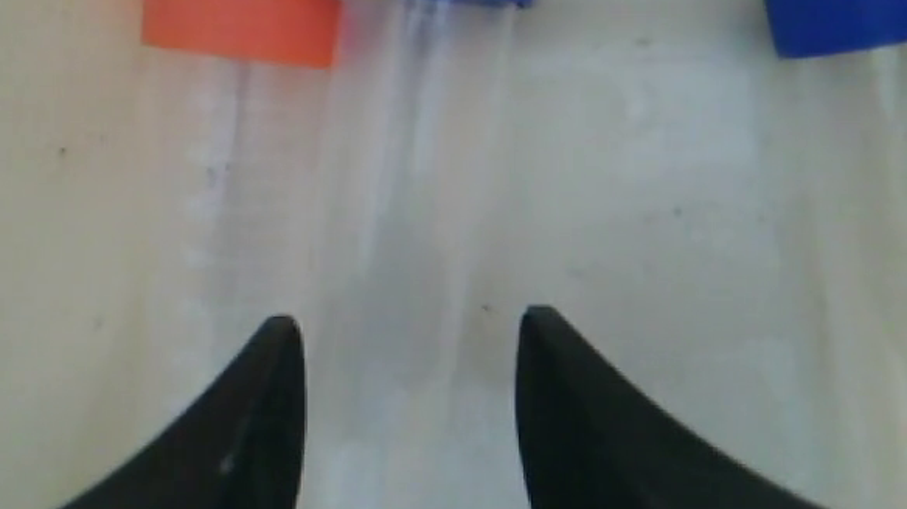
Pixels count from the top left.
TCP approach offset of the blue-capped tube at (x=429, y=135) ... 3.3 cm.
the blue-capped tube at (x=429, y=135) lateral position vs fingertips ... 0.5 cm right.
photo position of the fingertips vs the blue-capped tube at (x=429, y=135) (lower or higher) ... Lower.
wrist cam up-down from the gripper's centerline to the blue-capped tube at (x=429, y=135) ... 2.7 cm up.
